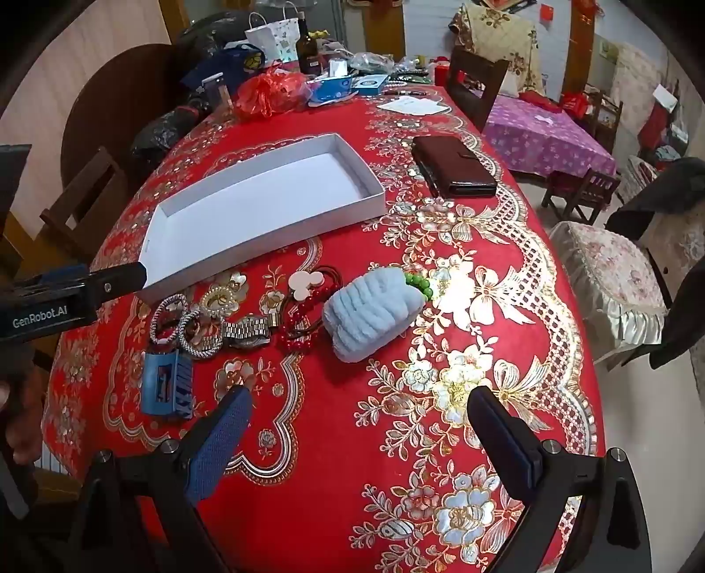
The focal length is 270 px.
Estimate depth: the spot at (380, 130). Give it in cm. 44.5 cm
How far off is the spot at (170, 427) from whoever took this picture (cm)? 20.8 cm
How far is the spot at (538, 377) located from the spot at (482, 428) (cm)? 15.7 cm
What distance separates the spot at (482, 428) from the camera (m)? 0.093 m
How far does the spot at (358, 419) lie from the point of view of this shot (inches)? 8.0 in
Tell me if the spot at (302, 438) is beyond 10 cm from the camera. Yep
